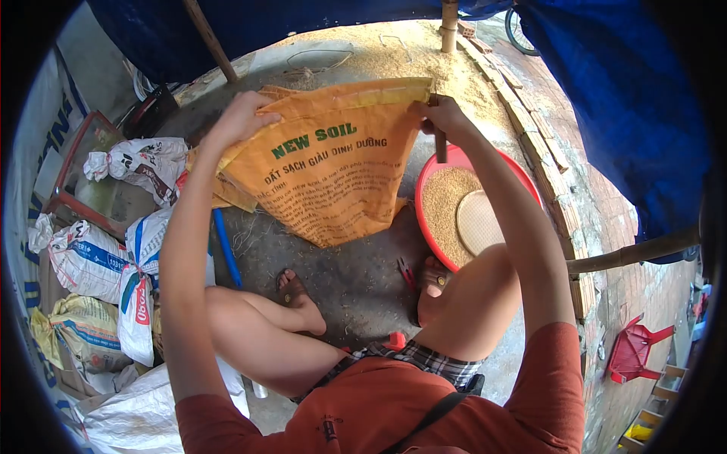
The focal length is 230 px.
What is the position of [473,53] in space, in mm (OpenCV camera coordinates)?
(676, -1039, 988)

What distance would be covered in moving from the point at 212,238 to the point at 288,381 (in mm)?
670

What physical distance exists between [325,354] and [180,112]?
5.269 ft

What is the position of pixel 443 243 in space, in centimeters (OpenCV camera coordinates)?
(24.2, 5.1, 65.5)

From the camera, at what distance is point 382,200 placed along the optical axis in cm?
57.2

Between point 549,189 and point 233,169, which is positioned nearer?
point 233,169

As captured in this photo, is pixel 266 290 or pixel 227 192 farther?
pixel 227 192

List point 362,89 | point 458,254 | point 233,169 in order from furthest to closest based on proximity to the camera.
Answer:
point 458,254 > point 233,169 > point 362,89

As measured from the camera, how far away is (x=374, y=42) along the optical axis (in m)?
1.10

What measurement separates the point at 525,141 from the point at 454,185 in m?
0.50

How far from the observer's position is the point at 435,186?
710 mm

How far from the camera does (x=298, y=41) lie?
1136 millimetres

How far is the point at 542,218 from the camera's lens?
0.674ft

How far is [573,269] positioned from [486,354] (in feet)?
2.19

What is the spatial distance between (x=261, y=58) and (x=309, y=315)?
1479 millimetres

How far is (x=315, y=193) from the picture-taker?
498 millimetres

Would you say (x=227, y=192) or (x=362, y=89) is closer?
(x=362, y=89)

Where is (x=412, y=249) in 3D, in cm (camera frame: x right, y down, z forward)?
(16.0, 7.5, 72.0)

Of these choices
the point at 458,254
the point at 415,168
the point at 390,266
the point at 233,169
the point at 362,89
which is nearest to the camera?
the point at 362,89

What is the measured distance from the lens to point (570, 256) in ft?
2.14

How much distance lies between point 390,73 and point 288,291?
1.09m

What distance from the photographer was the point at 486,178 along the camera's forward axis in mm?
276

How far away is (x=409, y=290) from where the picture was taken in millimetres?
697
